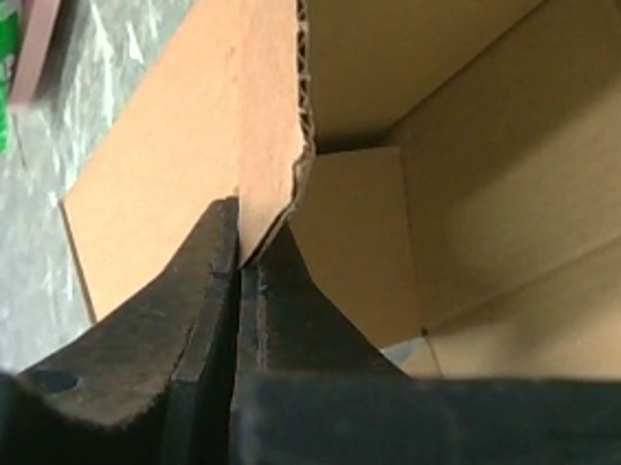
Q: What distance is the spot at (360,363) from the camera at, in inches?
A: It's roughly 3.3 in from the lens.
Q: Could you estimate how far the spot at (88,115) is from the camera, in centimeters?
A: I'd say 50.5 cm.
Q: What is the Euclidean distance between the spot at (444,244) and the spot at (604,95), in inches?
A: Just about 2.7 in.
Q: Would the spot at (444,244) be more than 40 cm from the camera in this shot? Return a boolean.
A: false
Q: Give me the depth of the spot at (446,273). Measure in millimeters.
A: Maybe 253 mm.
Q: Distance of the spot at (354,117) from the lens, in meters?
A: Roughly 0.245 m from the viewpoint.
